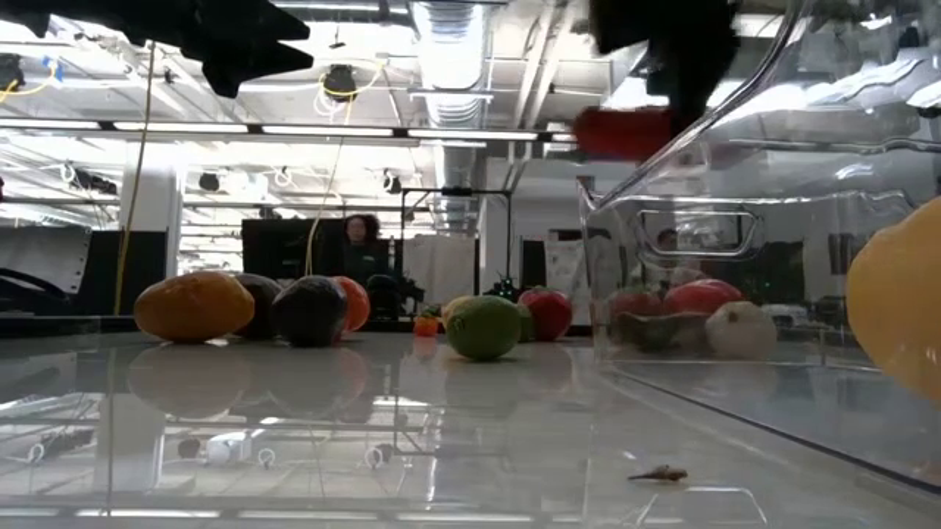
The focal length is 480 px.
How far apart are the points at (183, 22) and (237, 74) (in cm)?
6.4
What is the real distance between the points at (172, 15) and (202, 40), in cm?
3.3
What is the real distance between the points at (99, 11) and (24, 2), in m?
0.047
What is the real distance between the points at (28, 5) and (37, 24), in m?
0.016
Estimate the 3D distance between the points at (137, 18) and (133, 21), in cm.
0.5
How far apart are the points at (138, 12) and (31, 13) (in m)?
0.079
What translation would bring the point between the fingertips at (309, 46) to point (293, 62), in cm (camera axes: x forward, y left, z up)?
1.7, 2.1, -0.8
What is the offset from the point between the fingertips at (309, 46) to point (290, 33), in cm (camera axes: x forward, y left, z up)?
-3.2, 0.5, -0.4
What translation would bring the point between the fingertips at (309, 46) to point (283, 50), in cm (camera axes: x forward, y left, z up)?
1.7, 3.0, 0.3
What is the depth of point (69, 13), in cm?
38.4
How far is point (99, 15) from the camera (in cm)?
38.2
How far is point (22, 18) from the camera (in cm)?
36.7
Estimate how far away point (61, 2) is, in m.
0.373
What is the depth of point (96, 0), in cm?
37.4
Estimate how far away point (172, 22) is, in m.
0.382
